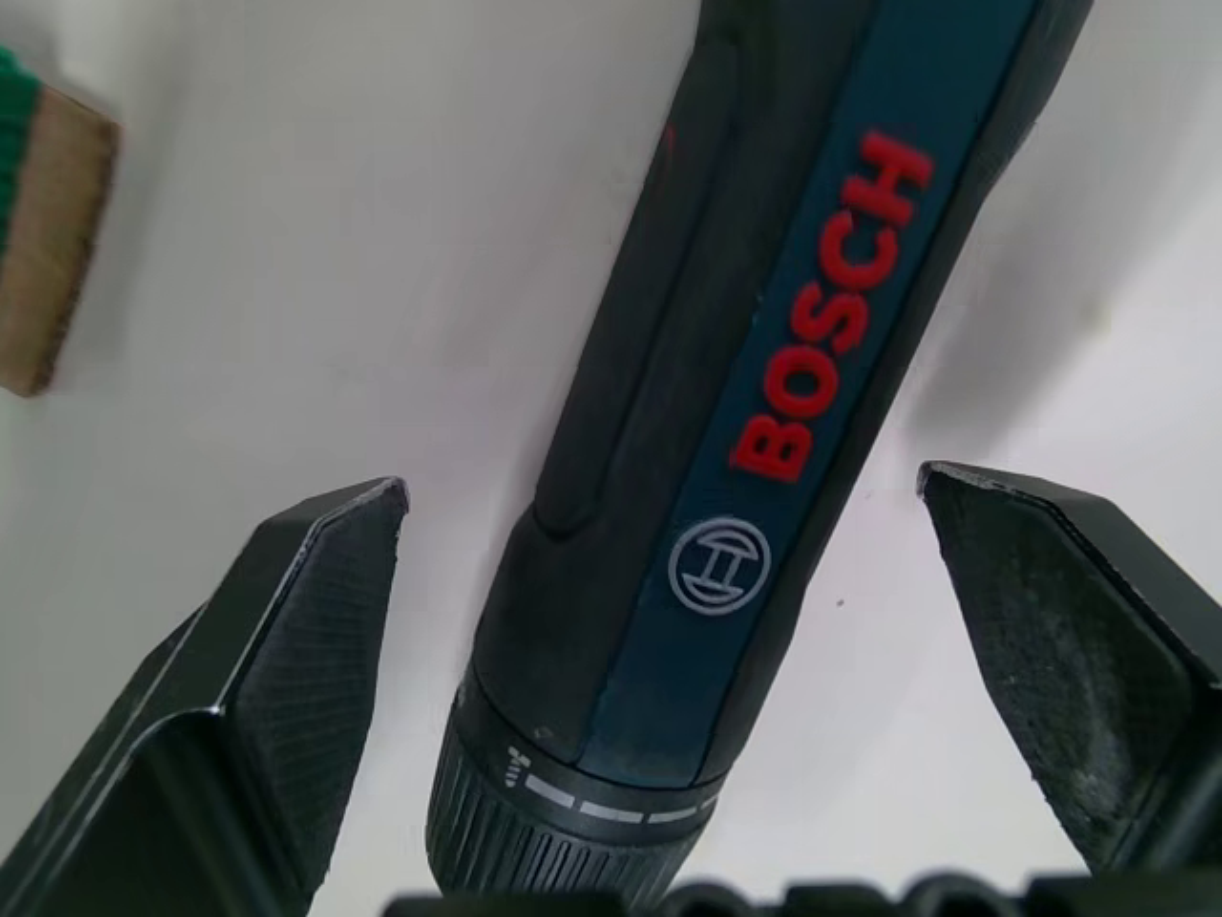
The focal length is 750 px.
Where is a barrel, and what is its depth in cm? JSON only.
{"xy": [802, 383], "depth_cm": 7.7}
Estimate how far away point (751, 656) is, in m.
0.088
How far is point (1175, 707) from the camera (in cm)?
6.0
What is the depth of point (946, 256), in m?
0.077
